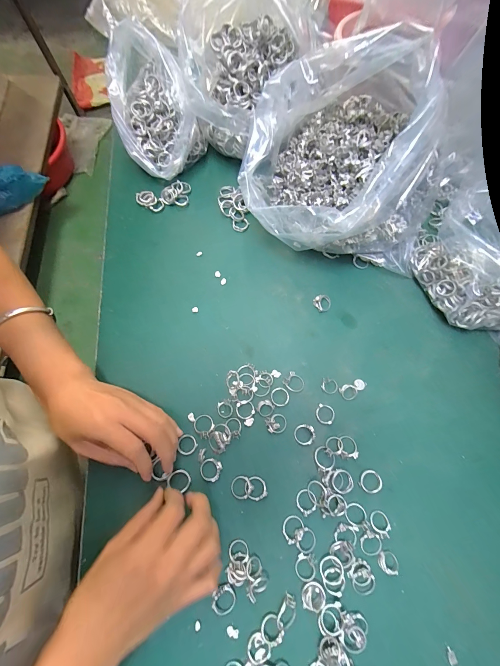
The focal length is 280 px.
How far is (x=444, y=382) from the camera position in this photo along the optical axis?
0.334 meters

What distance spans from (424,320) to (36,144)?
152.6cm

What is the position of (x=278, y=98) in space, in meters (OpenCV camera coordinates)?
(0.030, -0.253, 0.304)

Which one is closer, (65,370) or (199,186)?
(65,370)

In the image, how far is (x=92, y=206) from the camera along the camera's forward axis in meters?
1.281

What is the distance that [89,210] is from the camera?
1281 millimetres

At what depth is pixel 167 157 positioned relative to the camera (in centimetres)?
39.7

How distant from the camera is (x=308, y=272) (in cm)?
38.3

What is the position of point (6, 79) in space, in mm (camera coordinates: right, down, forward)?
(-1039, -1083, 1197)

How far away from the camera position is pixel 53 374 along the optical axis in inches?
10.84

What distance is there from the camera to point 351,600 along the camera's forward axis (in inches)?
10.23

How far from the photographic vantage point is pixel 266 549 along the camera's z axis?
273 millimetres

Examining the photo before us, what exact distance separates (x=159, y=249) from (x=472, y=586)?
50.4cm

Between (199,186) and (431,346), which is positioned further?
(199,186)

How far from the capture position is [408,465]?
0.995ft

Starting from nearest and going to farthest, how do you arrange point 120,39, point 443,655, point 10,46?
1. point 443,655
2. point 120,39
3. point 10,46

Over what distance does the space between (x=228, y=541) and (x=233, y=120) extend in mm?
507

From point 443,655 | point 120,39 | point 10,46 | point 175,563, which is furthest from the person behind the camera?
point 10,46

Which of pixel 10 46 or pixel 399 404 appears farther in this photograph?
pixel 10 46

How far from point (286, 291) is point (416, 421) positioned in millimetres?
216

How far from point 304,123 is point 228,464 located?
43.3 cm

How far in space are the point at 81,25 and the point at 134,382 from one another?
202.3 cm

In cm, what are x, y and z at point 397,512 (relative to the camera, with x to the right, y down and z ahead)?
(15.2, 18.4, 28.9)
